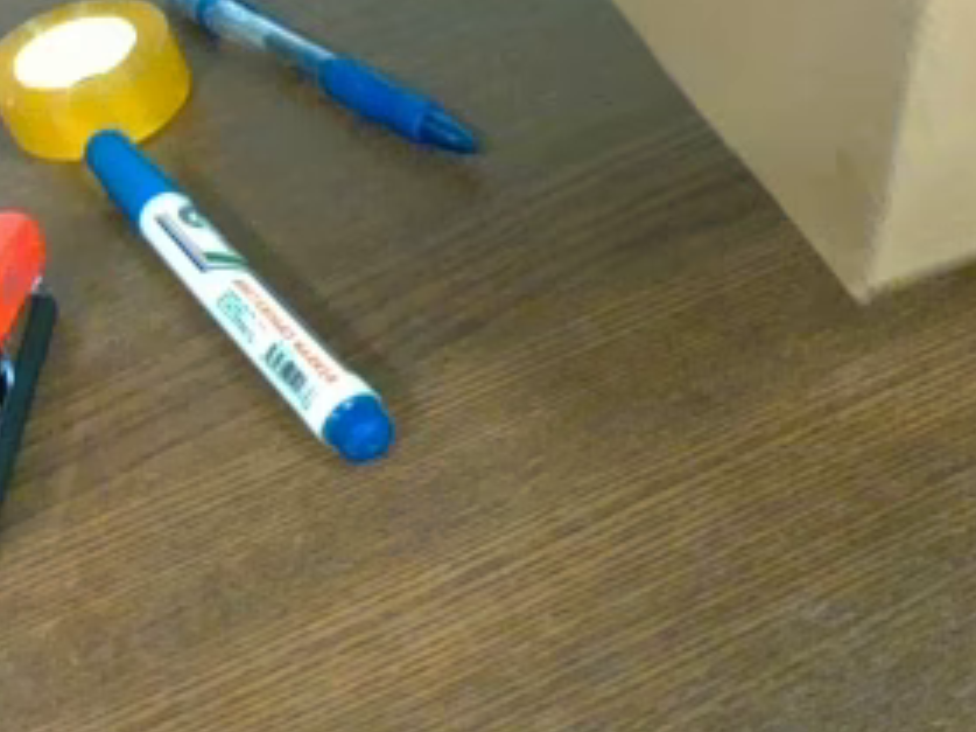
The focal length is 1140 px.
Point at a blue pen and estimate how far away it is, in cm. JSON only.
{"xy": [404, 110], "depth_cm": 31.2}
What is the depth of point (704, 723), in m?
0.214
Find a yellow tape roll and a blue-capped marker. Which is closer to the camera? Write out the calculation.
Yellow tape roll: at (85, 71), depth ≈ 32.1 cm
Blue-capped marker: at (334, 401), depth ≈ 24.9 cm
Depths: 24.9 < 32.1
Closer to the camera: blue-capped marker
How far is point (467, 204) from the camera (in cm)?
30.2
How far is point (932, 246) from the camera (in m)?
0.187
